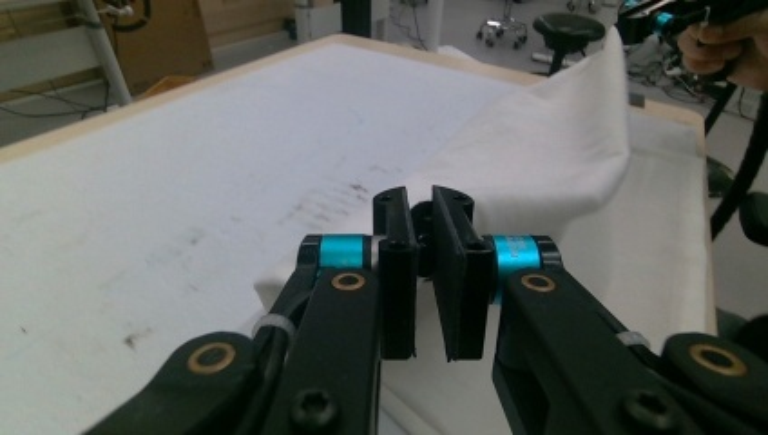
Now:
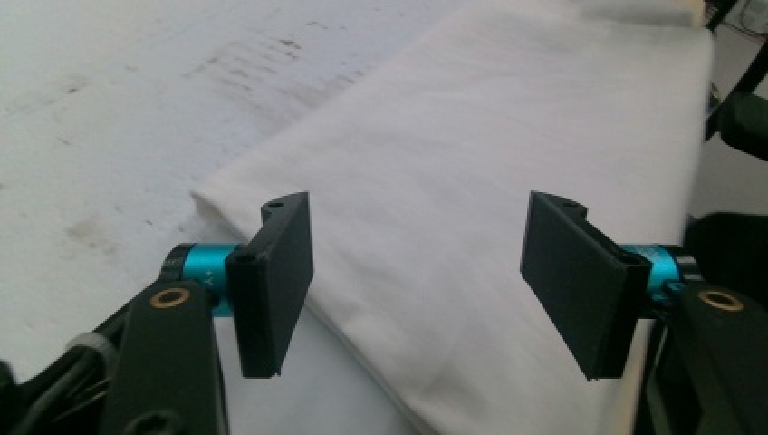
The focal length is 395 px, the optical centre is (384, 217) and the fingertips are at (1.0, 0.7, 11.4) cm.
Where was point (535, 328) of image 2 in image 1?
out of view
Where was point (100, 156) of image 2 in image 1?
[223, 300]
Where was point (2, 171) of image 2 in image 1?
[150, 317]
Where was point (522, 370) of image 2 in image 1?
out of view
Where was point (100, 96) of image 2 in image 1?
[215, 245]
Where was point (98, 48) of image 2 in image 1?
[209, 202]
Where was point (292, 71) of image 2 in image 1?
[362, 212]
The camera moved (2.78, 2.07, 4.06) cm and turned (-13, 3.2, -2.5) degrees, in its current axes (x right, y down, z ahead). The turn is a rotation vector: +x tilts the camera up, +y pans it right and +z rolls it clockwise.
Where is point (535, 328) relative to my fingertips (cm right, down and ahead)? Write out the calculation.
Match in image 1: out of view, so can't triangulate
Estimated depth ~ 15.7 cm
Right of the camera = (x - centre x) * depth / focal length = (535 - 384) * 15.7 / 395 = 6.0 cm
Down from the camera = (y - centre y) * depth / focal length = (328 - 217) * 15.7 / 395 = 4.4 cm
From the fingertips = (right, down, depth) - fingertips = (6.0, 4.4, 15.7) - (1.0, 0.7, 11.4) = (5.0, 3.7, 4.3) cm
Between the fingers? no
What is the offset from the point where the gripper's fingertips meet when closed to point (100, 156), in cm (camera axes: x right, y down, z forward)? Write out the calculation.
Match in image 1: (223, 300)
Lens distortion: small
Corrected for the turn = (223, 300) rotated by (13, -3.2, 2.5) degrees = (199, 203)
Disparity in x = 199 - 100 = 99 px
Pixels from centre = 199 - 384 = -185 px
Depth = (focal length * move right - pixels from centre * move ahead) / disparity = (395 * 2.78 - (-185) * 4.06) / 99 = (1098.1 - (-751.1)) / 99 = 1849.2 / 99 = 18.7 cm
Right of the camera ~ -13.6 cm
Down from the camera ~ -2.9 cm
From the fingertips = (right, down, depth) - fingertips = (-13.6, -2.9, 18.7) - (1.0, 0.7, 11.4) = (-14.6, -3.6, 7.3) cm
Between the fingers? no
